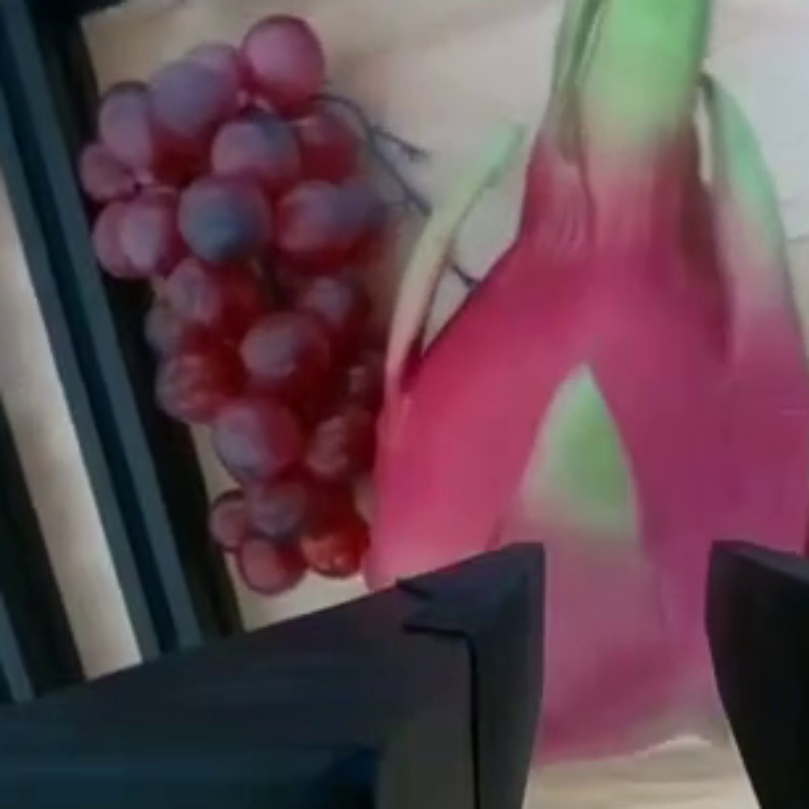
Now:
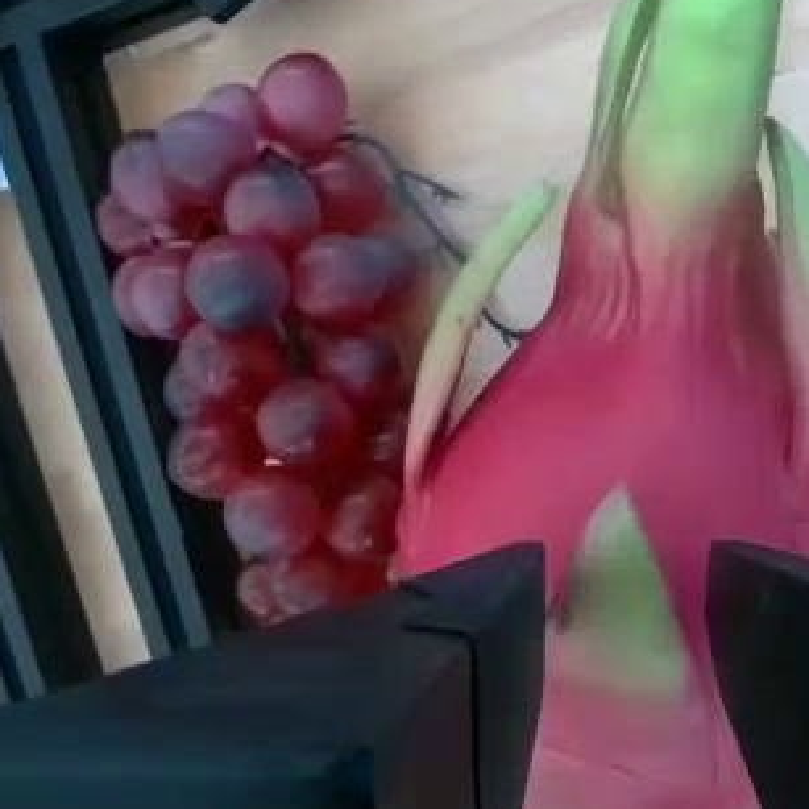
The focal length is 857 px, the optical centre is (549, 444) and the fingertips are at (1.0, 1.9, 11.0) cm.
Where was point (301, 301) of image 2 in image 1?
[283, 239]
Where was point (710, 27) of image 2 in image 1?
out of view
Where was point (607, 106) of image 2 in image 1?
[566, 61]
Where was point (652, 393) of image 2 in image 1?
[607, 305]
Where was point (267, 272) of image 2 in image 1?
[252, 210]
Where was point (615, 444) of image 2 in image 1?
[575, 351]
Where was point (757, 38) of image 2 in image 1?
out of view
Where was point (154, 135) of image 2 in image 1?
[141, 86]
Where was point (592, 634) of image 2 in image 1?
[548, 495]
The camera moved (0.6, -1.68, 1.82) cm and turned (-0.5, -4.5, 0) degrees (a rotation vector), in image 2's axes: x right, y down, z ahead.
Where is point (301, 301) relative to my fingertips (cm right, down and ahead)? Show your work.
Same point in image 1: (283, 239)
Lens distortion: small
Without the rotation = (283, 239) rotated by (0.5, 4.5, 0) degrees = (355, 235)
Shift in y = 235 - 301 = -66 px
Pixels from centre = 235 - 444 = -209 px
Depth = (focal length * move down - pixels from centre * move ahead) / shift = (857 * (-1.68) - (-209) * 1.82) / (-66) = (-1439.76 - (-380.38)) / (-66) = -1059.38 / (-66) = 16.1 cm
Right of the camera = (x - centre x) * depth / focal length = (301 - 549) * 16.1 / 857 = -4.7 cm
Down from the camera = (y - centre y) * depth / focal length = (301 - 444) * 16.1 / 857 = -2.7 cm
From the fingertips = (right, down, depth) - fingertips = (-4.7, -2.7, 16.1) - (1.0, 1.9, 11.0) = (-5.7, -4.6, 5.1) cm
Is that point where the fingertips would close? no
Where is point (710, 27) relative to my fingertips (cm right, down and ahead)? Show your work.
Same point in image 1: out of view, so can't triangulate
Depth: about 12.2 cm
Right of the camera = (x - centre x) * depth / focal length = (710 - 549) * 12.2 / 857 = 2.3 cm
Down from the camera = (y - centre y) * depth / focal length = (27 - 444) * 12.2 / 857 = -5.9 cm
From the fingertips = (right, down, depth) - fingertips = (2.3, -5.9, 12.2) - (1.0, 1.9, 11.0) = (1.3, -7.8, 1.2) cm
Is that point where the fingertips would close? no
